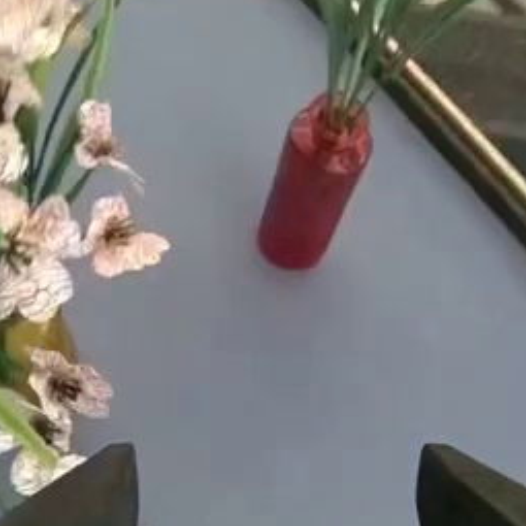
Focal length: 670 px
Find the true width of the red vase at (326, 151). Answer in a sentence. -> To grasp the red vase at (326, 151), the gripper must open about 1.9 inches.
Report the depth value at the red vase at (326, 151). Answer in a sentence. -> By my estimate, the red vase at (326, 151) is 15.3 inches from the camera.
